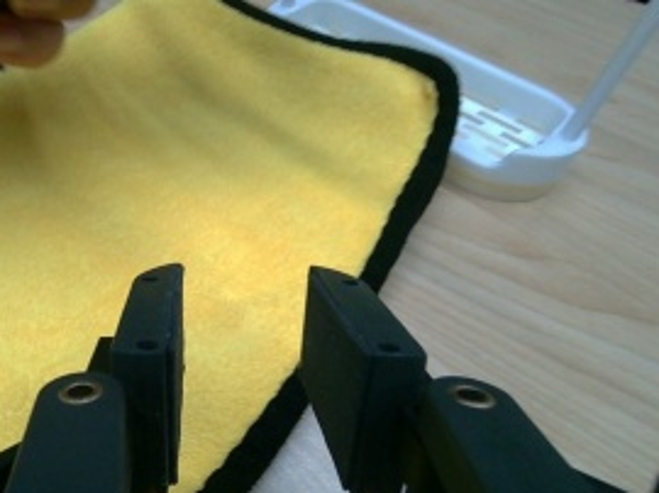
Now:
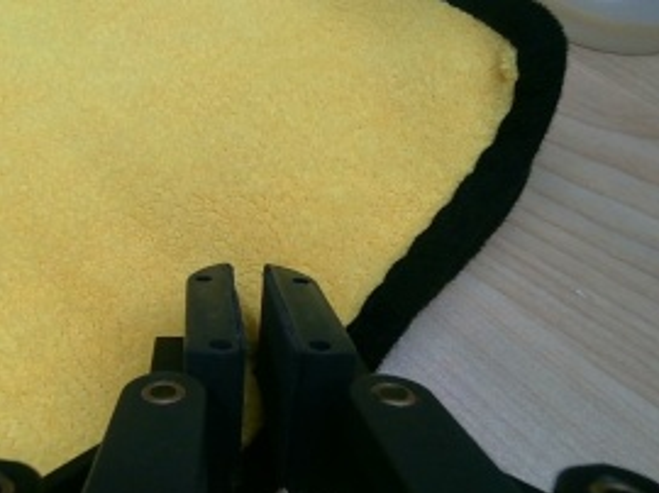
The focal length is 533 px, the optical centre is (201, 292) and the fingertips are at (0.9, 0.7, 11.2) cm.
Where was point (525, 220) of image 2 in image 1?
[441, 307]
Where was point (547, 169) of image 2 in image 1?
[457, 275]
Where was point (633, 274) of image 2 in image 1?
[517, 345]
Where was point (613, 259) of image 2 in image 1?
[504, 335]
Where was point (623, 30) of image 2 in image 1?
[501, 186]
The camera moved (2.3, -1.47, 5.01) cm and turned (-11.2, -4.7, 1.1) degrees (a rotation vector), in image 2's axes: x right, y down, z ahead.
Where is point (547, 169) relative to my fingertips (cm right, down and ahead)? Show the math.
Same point in image 1: (457, 275)
Lens distortion: small
Corrected for the turn = (457, 275) rotated by (11.2, 4.7, -1.1) degrees = (520, 160)
Parallax in x = 520 - 547 = -27 px
Pixels from centre = 520 - 201 = 319 px
Depth = (focal length * move right - pixels from centre * move ahead) / parallax = (533 * 2.3 - 319 * 5.01) / (-27) = (1225.9 - 1598.19) / (-27) = -372.29 / (-27) = 13.8 cm
Right of the camera = (x - centre x) * depth / focal length = (547 - 201) * 13.8 / 533 = 9.0 cm
Down from the camera = (y - centre y) * depth / focal length = (169 - 292) * 13.8 / 533 = -3.2 cm
Offset = (right, down, depth) - fingertips = (9.0, -3.2, 13.8) - (0.9, 0.7, 11.2) = (8.1, -3.9, 2.6) cm
Between the fingers? no
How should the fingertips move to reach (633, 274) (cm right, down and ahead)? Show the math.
Same point in image 1: (517, 345)
Lens distortion: small
Corrected for the turn = (517, 345) rotated by (11.2, 4.7, -1.1) degrees = (580, 234)
Parallax in x = 580 - 633 = -53 px
Pixels from centre = 580 - 201 = 379 px
Depth = (focal length * move right - pixels from centre * move ahead) / parallax = (533 * 2.3 - 379 * 5.01) / (-53) = (1225.9 - 1898.79) / (-53) = -672.89 / (-53) = 12.7 cm
Right of the camera = (x - centre x) * depth / focal length = (633 - 201) * 12.7 / 533 = 10.3 cm
Down from the camera = (y - centre y) * depth / focal length = (274 - 292) * 12.7 / 533 = -0.4 cm
Offset = (right, down, depth) - fingertips = (10.3, -0.4, 12.7) - (0.9, 0.7, 11.2) = (9.4, -1.1, 1.5) cm
Between the fingers? no
